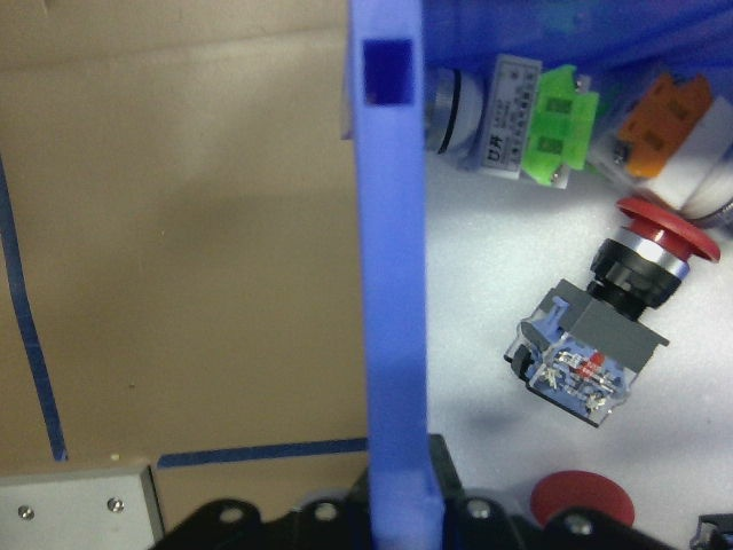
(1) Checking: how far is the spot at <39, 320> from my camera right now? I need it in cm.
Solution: Around 33 centimetres.
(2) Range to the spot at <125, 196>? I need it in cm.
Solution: The depth is 31 centimetres.
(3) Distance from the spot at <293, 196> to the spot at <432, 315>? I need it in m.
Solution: roughly 0.11 metres
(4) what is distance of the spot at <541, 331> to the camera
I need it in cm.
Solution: I'd estimate 29 centimetres.
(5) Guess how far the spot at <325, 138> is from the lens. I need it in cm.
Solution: Maybe 30 centimetres.
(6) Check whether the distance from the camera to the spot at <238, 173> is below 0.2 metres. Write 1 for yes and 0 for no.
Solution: 0
